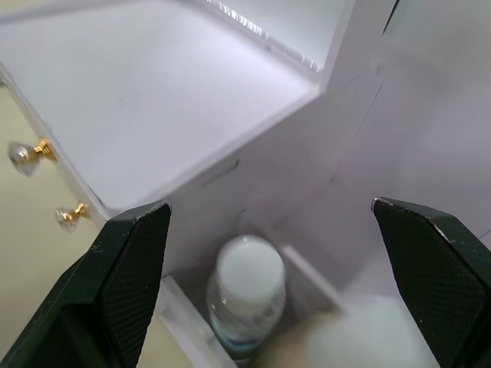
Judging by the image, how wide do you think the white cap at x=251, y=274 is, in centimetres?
2.4 cm
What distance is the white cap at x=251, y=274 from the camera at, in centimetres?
10.5 cm
